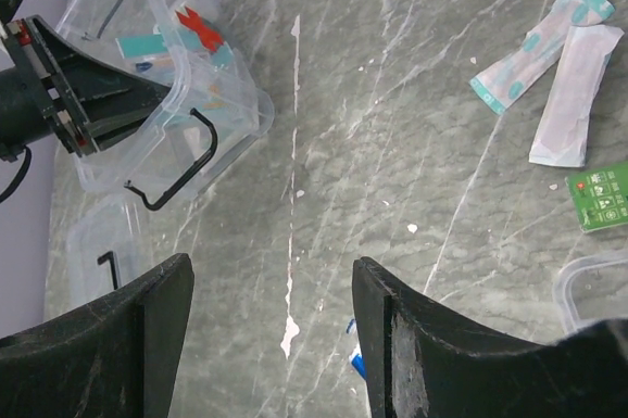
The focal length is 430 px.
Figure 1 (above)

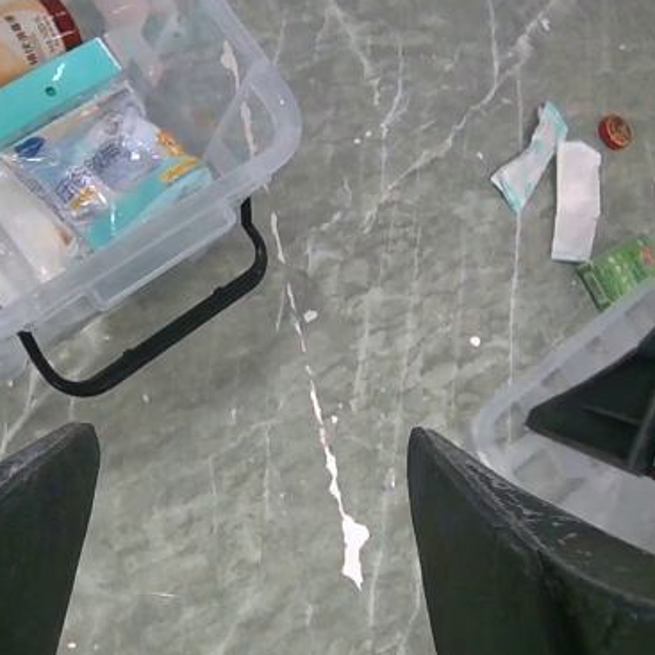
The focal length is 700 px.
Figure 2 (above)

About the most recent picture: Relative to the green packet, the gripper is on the left.
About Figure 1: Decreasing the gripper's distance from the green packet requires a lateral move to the right.
